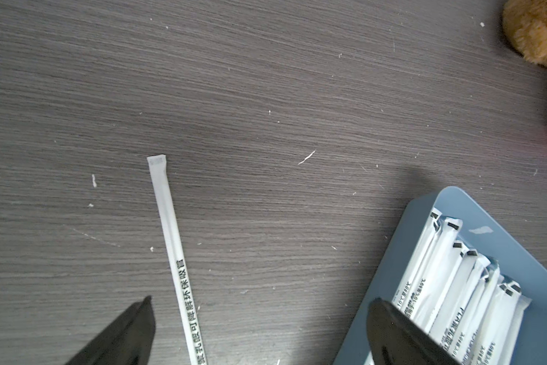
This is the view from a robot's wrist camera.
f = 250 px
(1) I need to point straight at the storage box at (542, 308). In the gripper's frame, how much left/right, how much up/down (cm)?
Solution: 30.5 right, then 14.4 down
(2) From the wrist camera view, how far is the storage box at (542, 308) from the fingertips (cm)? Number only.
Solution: 35.5
